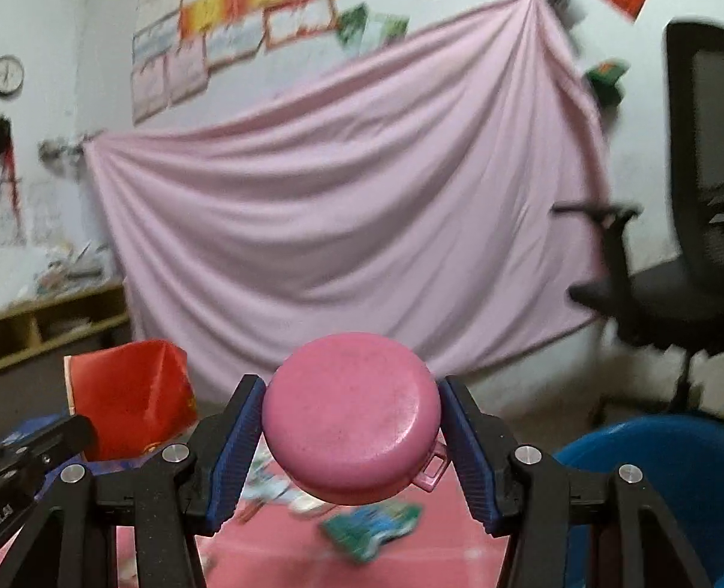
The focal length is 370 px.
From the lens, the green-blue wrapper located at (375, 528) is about 23.1 cm away.
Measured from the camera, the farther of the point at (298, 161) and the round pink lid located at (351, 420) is the point at (298, 161).
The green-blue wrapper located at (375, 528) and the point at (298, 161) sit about 103.3 cm from each other.
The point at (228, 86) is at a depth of 111.0 cm.
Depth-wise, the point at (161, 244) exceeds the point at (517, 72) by 24.3 cm.
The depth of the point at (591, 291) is 69.7 cm.
